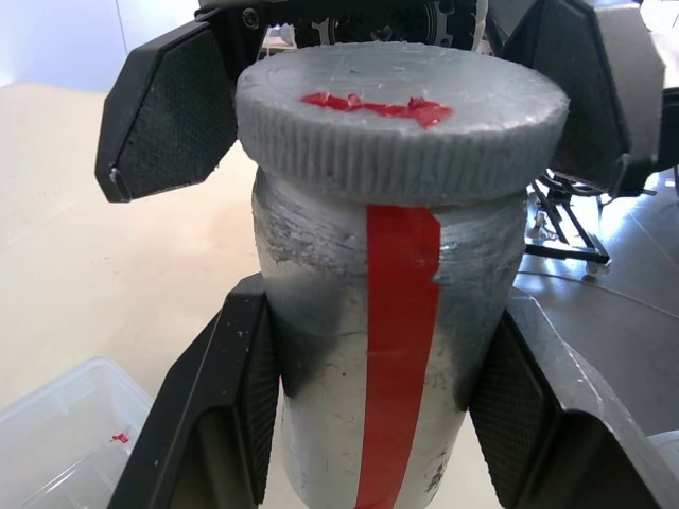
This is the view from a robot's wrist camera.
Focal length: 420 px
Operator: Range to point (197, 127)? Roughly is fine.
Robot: about 0.08 metres
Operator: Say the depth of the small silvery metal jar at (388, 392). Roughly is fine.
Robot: about 0.07 metres
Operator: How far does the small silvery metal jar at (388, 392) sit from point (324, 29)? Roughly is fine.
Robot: about 0.09 metres
